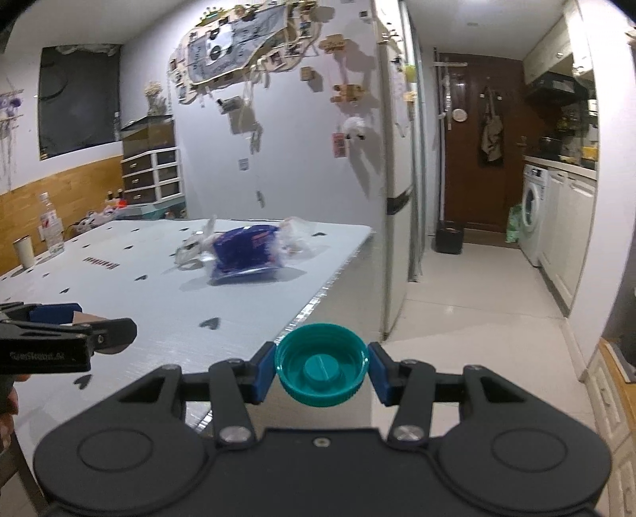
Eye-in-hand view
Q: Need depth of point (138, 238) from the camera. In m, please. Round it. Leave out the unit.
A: 0.76
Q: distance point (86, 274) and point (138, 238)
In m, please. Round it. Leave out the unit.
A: 0.25
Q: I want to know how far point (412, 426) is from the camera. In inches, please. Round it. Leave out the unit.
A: 2
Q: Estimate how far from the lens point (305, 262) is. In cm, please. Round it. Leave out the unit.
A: 49
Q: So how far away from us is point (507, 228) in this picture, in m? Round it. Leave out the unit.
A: 2.72
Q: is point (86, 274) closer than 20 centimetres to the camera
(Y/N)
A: N
